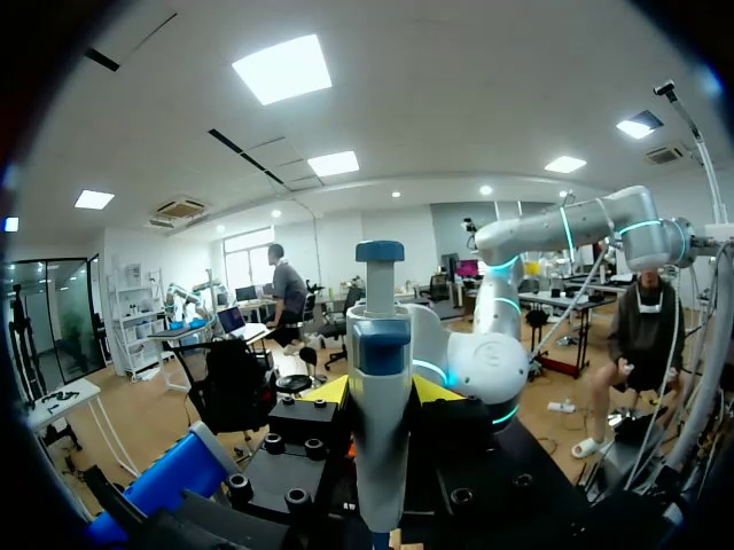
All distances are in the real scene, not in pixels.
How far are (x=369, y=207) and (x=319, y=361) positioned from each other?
3.447m

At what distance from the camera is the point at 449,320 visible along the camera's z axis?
1.811m

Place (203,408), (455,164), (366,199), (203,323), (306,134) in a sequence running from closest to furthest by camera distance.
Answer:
(203,408) → (306,134) → (203,323) → (455,164) → (366,199)

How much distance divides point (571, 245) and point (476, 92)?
6.593 ft

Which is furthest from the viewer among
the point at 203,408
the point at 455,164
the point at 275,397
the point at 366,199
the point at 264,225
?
the point at 264,225

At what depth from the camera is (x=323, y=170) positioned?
9.751ft

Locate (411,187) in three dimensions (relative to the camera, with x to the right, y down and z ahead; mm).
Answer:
(579, -1748, 4017)

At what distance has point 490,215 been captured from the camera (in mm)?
5354

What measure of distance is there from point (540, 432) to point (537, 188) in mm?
4883

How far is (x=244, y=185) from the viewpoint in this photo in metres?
2.909

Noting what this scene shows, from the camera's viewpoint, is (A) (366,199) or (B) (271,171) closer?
(B) (271,171)

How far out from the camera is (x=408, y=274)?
17.456ft

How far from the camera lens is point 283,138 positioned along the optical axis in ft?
6.697

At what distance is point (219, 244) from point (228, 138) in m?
4.468

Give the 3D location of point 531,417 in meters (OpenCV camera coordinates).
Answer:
(1.138, 0.976, 1.351)

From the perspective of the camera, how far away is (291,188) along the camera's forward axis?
3532 millimetres

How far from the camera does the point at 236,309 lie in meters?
2.088

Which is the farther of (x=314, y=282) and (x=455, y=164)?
(x=314, y=282)

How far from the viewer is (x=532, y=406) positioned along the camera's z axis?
58.25 inches

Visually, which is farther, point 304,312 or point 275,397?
point 304,312

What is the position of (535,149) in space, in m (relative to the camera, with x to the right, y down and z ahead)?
(2.212, -1.938, 2.506)

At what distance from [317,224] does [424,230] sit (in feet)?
7.982

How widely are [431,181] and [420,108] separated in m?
2.008
